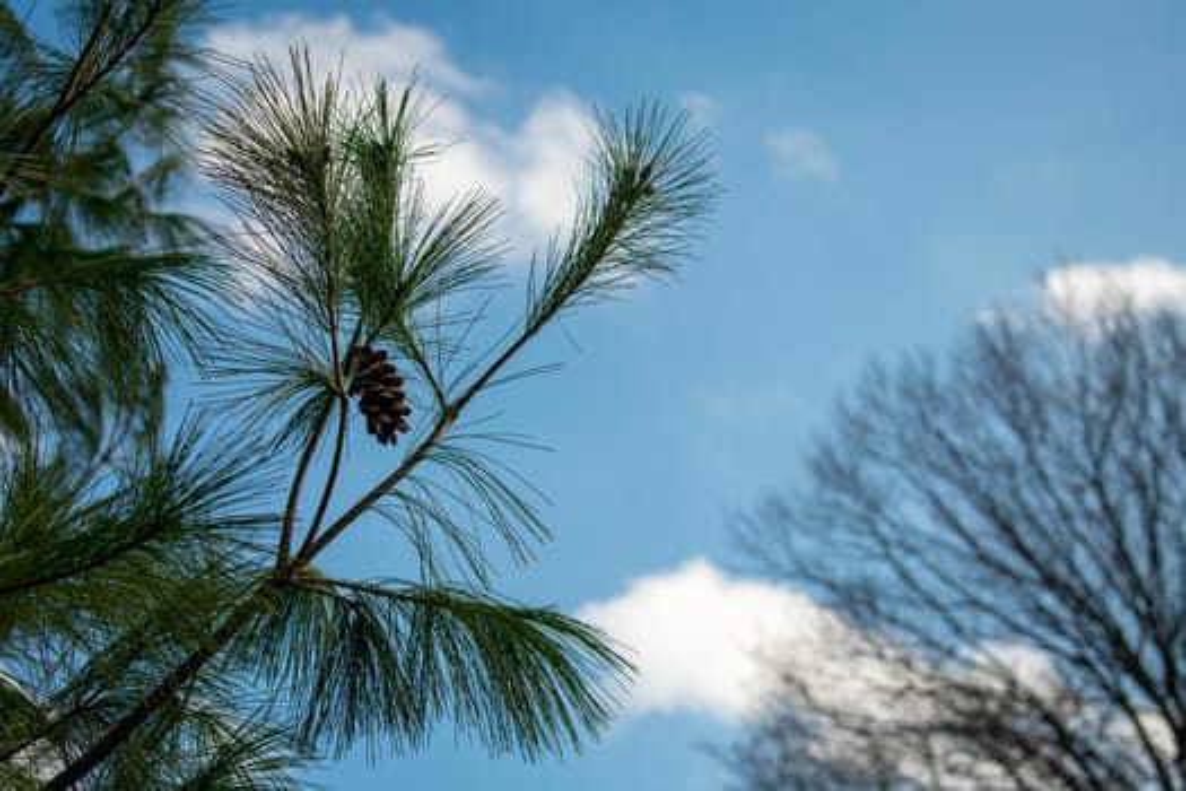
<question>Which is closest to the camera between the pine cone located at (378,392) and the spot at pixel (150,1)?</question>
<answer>The pine cone located at (378,392)</answer>
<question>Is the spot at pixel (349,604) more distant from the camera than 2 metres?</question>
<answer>Nope</answer>
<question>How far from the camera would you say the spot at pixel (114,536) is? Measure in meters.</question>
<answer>Approximately 1.48 metres</answer>
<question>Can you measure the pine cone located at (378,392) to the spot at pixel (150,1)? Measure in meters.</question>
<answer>Approximately 0.53 metres</answer>
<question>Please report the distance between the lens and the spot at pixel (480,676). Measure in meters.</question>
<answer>Approximately 1.65 metres</answer>
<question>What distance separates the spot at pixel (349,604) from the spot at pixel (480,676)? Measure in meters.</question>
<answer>Approximately 0.13 metres</answer>
